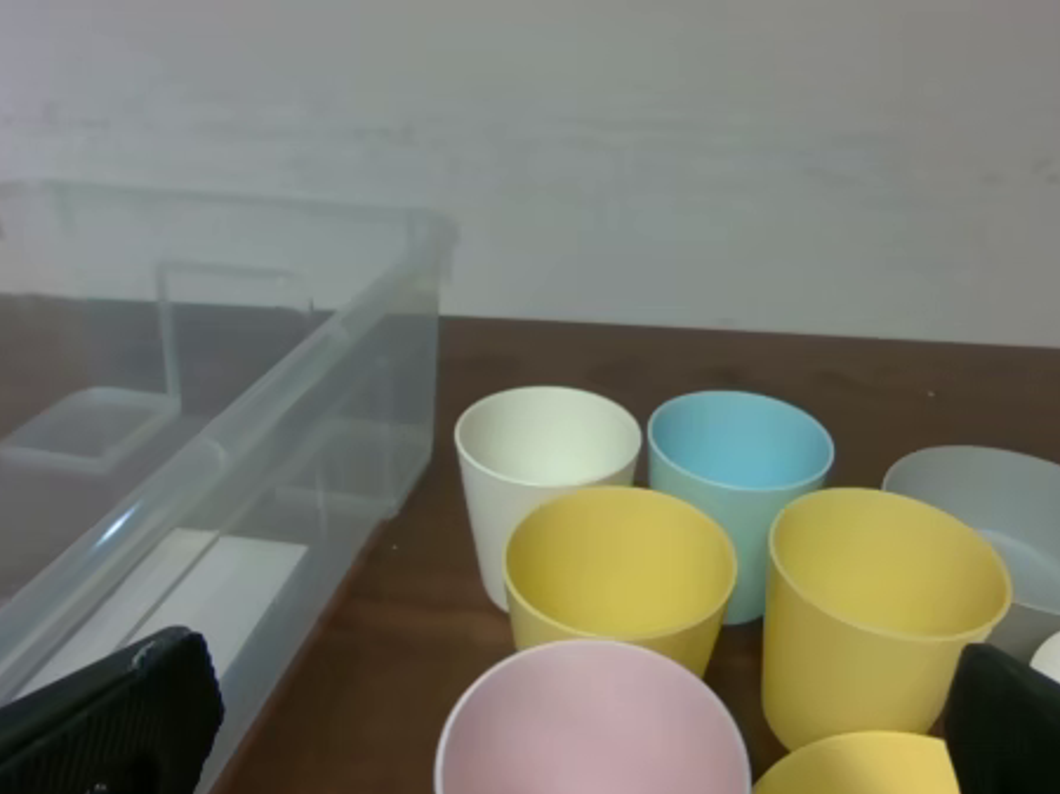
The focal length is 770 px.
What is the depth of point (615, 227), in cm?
57.3
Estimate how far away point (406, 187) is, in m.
0.57
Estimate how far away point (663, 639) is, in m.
0.22
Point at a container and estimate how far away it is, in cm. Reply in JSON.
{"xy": [130, 364], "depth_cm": 46.8}
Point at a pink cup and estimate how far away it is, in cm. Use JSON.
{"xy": [590, 755], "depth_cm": 23.0}
